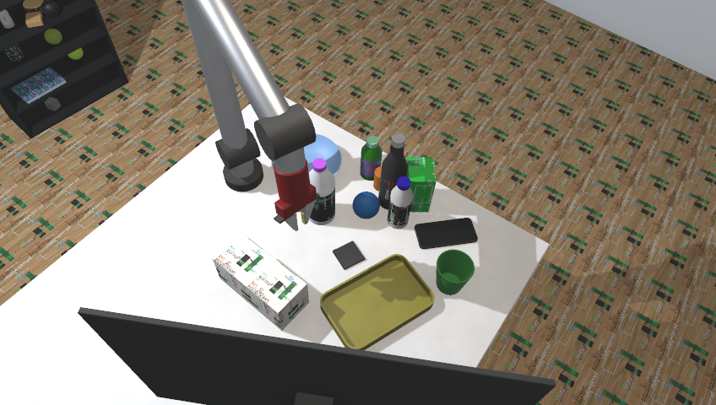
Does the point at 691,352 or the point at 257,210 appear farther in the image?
the point at 691,352

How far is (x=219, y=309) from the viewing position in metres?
1.155

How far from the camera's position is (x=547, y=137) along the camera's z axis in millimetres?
2634

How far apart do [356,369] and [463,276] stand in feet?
1.887

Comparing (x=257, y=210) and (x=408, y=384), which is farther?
(x=257, y=210)

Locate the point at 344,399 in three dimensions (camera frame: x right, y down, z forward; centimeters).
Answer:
(-1.9, 29.2, 78.5)

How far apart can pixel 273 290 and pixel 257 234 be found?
0.731 feet

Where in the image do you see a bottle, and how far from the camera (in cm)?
(326, 191), 118.5 cm

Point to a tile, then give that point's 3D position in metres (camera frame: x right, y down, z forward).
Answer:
(348, 255), at (-0.023, 0.123, 1.238)

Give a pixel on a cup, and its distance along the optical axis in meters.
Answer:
(453,271), 1.214 meters

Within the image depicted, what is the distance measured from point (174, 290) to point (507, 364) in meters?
1.300

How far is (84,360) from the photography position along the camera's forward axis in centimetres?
108.0

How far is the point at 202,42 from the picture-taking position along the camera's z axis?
1028mm

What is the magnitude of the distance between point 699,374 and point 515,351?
2.217ft

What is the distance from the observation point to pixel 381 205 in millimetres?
1327

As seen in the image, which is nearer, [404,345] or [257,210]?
[404,345]

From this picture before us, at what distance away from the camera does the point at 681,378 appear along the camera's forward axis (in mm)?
1947

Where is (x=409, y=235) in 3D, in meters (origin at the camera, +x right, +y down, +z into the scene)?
(0.123, 0.081, 1.282)

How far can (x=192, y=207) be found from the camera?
1310mm

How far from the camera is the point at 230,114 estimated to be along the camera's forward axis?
1166mm
